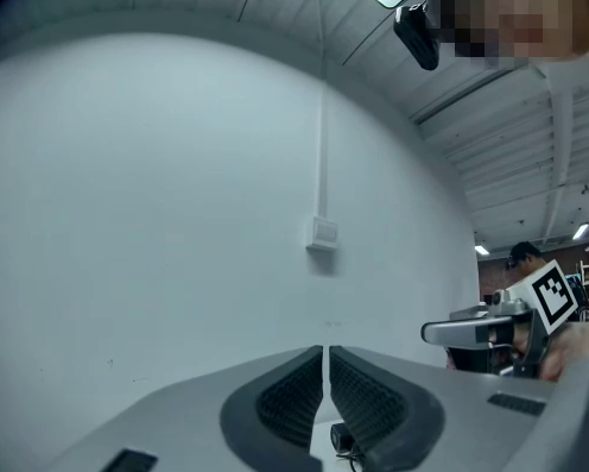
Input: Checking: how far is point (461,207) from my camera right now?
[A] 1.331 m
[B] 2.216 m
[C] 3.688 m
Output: [A]
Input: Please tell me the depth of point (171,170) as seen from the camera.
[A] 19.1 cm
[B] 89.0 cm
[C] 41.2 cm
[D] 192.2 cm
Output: [C]
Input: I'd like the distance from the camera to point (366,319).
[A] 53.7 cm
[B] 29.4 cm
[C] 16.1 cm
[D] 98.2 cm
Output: [A]
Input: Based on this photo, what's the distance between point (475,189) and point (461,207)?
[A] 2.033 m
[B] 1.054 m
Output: [B]
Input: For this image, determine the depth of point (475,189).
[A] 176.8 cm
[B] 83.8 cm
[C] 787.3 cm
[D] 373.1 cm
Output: [A]
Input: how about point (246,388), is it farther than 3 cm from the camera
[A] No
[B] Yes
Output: [B]
